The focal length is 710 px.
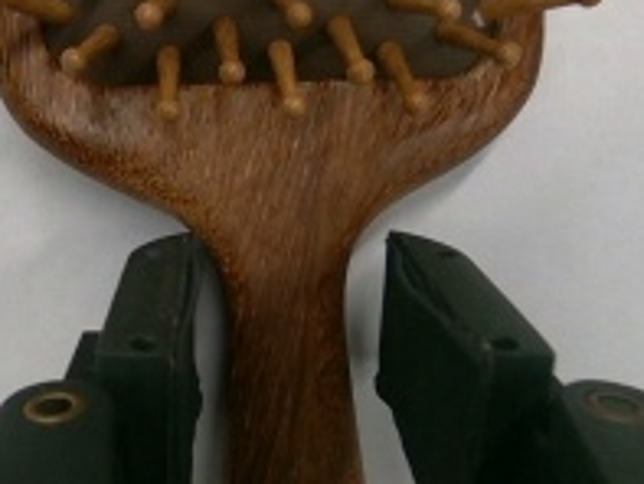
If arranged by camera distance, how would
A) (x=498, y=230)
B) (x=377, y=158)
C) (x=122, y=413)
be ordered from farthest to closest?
(x=498, y=230) → (x=377, y=158) → (x=122, y=413)

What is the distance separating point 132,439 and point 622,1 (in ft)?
0.369

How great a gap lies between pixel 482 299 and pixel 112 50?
0.051 meters

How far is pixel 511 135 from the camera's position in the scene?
0.125 meters

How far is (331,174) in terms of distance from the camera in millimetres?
88

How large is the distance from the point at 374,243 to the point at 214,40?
0.138ft

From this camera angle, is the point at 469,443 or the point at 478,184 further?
the point at 478,184

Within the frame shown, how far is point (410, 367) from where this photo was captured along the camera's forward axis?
8.8 cm

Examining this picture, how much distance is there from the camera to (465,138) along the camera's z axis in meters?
0.093

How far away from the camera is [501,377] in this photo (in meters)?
0.072

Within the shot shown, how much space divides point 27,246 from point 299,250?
0.158 feet

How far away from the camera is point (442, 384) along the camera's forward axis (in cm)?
8.0

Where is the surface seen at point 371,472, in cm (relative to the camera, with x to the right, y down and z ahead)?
(0.7, 3.7, 11.5)

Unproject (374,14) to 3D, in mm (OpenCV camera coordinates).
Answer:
(6, -27, 85)

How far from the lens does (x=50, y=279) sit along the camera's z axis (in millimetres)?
107

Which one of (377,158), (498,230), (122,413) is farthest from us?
(498,230)

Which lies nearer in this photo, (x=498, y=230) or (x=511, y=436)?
(x=511, y=436)

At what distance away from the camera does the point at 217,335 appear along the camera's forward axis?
9.4 centimetres

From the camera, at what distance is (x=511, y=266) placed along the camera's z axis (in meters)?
0.123

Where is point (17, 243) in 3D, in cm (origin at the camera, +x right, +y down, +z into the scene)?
(-4.8, 0.0, 10.7)

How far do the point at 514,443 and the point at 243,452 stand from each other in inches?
1.19

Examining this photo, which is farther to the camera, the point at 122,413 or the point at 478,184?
the point at 478,184
